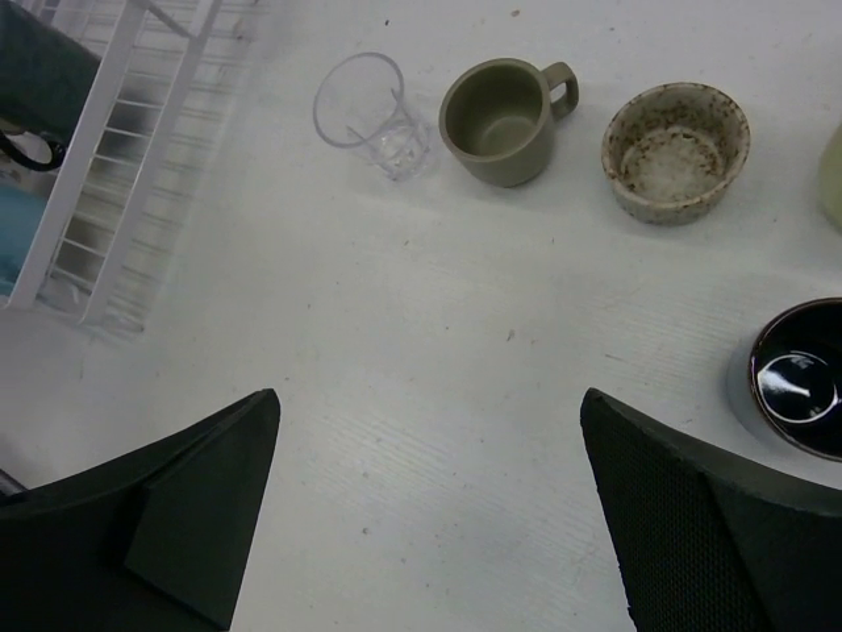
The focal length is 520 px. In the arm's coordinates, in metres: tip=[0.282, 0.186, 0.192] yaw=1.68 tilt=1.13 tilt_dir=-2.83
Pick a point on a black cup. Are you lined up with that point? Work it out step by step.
Black cup: pixel (795, 375)
Spot straight below the gripper: (543, 411)
Error right in the image ≈ 0.130 m
Error up in the image ≈ 0.015 m
Image right, in the arm's axes = (cos(yaw), sin(yaw)) = (cos(1.68), sin(1.68)) = (-0.109, 0.994)
Image up, in the arm's axes = (-sin(yaw), cos(yaw)) = (-0.994, -0.109)
Move = error right · image right + error up · image up = 0.130 · (-0.109, 0.994) + 0.015 · (-0.994, -0.109) = (-0.029, 0.128) m
Target = tip + move = (0.282, 0.186) + (-0.029, 0.128) = (0.253, 0.314) m
Distance to move = √((-0.029)² + 0.128²) = 0.131 m
Lined up (within 0.02 m)? 0.131 ≥ 0.02, so no
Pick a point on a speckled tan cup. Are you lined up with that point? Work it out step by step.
Speckled tan cup: pixel (676, 149)
Spot straight below the gripper: (543, 411)
Error right in the image ≈ 0.086 m
Error up in the image ≈ 0.149 m
Image right, in the arm's axes = (cos(yaw), sin(yaw)) = (cos(1.68), sin(1.68)) = (-0.109, 0.994)
Image up, in the arm's axes = (-sin(yaw), cos(yaw)) = (-0.994, -0.109)
Move = error right · image right + error up · image up = 0.086 · (-0.109, 0.994) + 0.149 · (-0.994, -0.109) = (-0.157, 0.069) m
Target = tip + move = (0.282, 0.186) + (-0.157, 0.069) = (0.125, 0.255) m
Distance to move = √((-0.157)² + 0.069²) = 0.171 m
Lined up (within 0.02 m)? 0.171 ≥ 0.02, so no
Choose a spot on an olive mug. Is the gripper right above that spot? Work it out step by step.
Olive mug: pixel (500, 121)
Spot straight below the gripper: (543, 411)
Error right in the image ≈ -0.018 m
Error up in the image ≈ 0.189 m
Image right, in the arm's axes = (cos(yaw), sin(yaw)) = (cos(1.68), sin(1.68)) = (-0.109, 0.994)
Image up, in the arm's axes = (-sin(yaw), cos(yaw)) = (-0.994, -0.109)
Move = error right · image right + error up · image up = -0.018 · (-0.109, 0.994) + 0.189 · (-0.994, -0.109) = (-0.186, -0.038) m
Target = tip + move = (0.282, 0.186) + (-0.186, -0.038) = (0.096, 0.148) m
Distance to move = √((-0.186)² + (-0.038)²) = 0.190 m
Lined up (within 0.02 m)? 0.190 ≥ 0.02, so no
